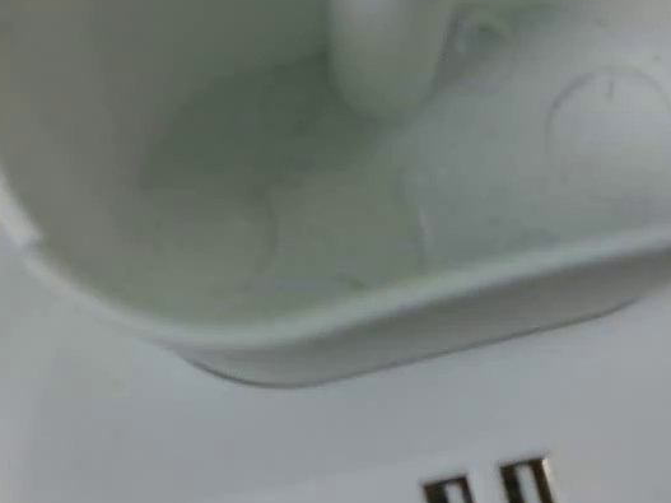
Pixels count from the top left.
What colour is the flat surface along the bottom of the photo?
It is a pale whitish grey.

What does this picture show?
It shows a blurry close-up of a pale, hollow plastic-looking piece with a rounded corner and a post inside, above a light surface with two dark markings near the bottom edge.

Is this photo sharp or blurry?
It is blurry, with soft edges and little fine detail.

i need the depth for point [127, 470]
123mm

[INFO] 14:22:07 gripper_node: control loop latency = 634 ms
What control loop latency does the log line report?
634 ms

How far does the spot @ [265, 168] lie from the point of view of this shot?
126mm

